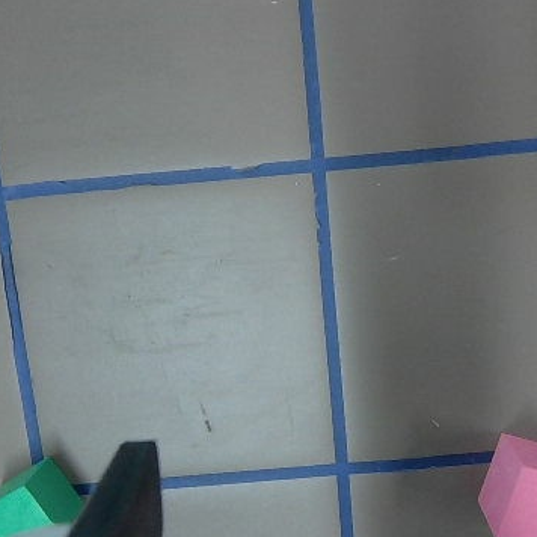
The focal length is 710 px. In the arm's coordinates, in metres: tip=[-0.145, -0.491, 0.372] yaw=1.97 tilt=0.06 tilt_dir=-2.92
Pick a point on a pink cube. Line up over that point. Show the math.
Pink cube: pixel (530, 494)
Where the gripper would land: (342, 259)
Error right in the image ≈ 0.127 m
Error up in the image ≈ -0.159 m
Image right, in the arm's axes = (cos(yaw), sin(yaw)) = (cos(1.97), sin(1.97)) = (-0.389, 0.921)
Image up, in the arm's axes = (-sin(yaw), cos(yaw)) = (-0.921, -0.389)
Move = error right × image right + error up × image up = 0.127 × (-0.389, 0.921) + (-0.159) × (-0.921, -0.389) = (0.097, 0.179) m
Goal = tip + move = (-0.145, -0.491) + (0.097, 0.179) = (-0.048, -0.312) m
Distance to move = √(0.097² + 0.179²) = 0.204 m
Lined up before the move (within 0.02 m)? 0.204 ≥ 0.02, so no
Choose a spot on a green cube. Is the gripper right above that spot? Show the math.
Green cube: pixel (38, 498)
Where the gripper would land: (342, 259)
Error right in the image ≈ -0.225 m
Error up in the image ≈ -0.169 m
Image right, in the arm's axes = (cos(yaw), sin(yaw)) = (cos(1.97), sin(1.97)) = (-0.389, 0.921)
Image up, in the arm's axes = (-sin(yaw), cos(yaw)) = (-0.921, -0.389)
Move = error right × image right + error up × image up = -0.225 × (-0.389, 0.921) + (-0.169) × (-0.921, -0.389) = (0.243, -0.141) m
Goal = tip + move = (-0.145, -0.491) + (0.243, -0.141) = (0.098, -0.632) m
Distance to move = √(0.243² + (-0.141)²) = 0.281 m
Lined up (within 0.02 m)? 0.281 ≥ 0.02, so no
